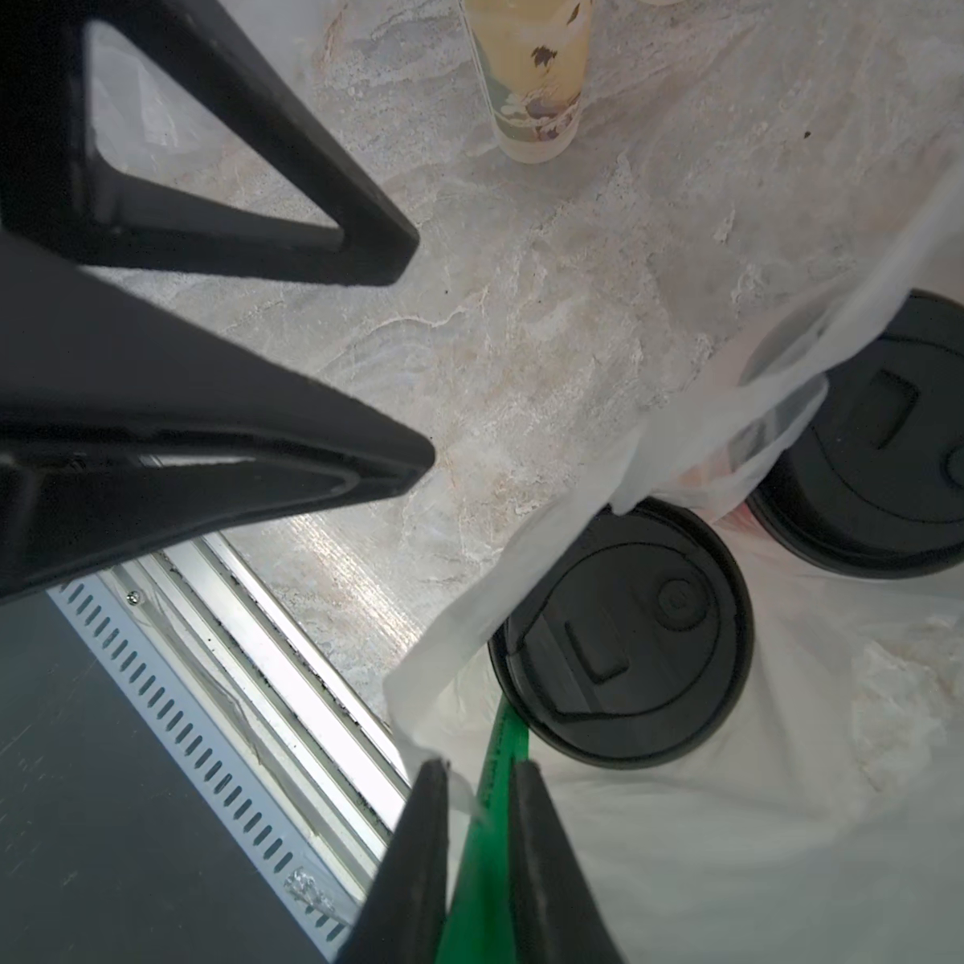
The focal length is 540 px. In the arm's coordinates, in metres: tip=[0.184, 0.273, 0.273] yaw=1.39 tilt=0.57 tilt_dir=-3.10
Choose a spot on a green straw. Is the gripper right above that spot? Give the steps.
Green straw: at (483, 878)
Spot straight below the gripper: (528, 673)
Offset right in the image ≈ 0.000 m
Offset up in the image ≈ -0.006 m
Image right, in the arm's axes = (cos(yaw), sin(yaw)) = (cos(1.39), sin(1.39)) = (0.180, 0.984)
Image up, in the arm's axes = (-sin(yaw), cos(yaw)) = (-0.984, 0.180)
Move = offset right · image right + offset up · image up = 0.000 · (0.180, 0.984) + (-0.006) · (-0.984, 0.180) = (0.006, -0.001) m
New position = tip + move = (0.184, 0.273) + (0.006, -0.001) = (0.190, 0.272) m
Length of the move = √(0.006² + (-0.001)²) = 0.006 m
Lined up (within 0.02 m)? 0.006 < 0.02, so yes
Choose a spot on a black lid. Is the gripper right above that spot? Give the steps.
Black lid: at (622, 654)
Spot straight below the gripper: (528, 673)
Offset right in the image ≈ 0.030 m
Offset up in the image ≈ 0.007 m
Image right, in the arm's axes = (cos(yaw), sin(yaw)) = (cos(1.39), sin(1.39)) = (0.180, 0.984)
Image up, in the arm's axes = (-sin(yaw), cos(yaw)) = (-0.984, 0.180)
Move = offset right · image right + offset up · image up = 0.030 · (0.180, 0.984) + 0.007 · (-0.984, 0.180) = (-0.001, 0.031) m
New position = tip + move = (0.184, 0.273) + (-0.001, 0.031) = (0.183, 0.304) m
Length of the move = √((-0.001)² + 0.031²) = 0.031 m
Lined up (within 0.02 m)? 0.031 ≥ 0.02, so no
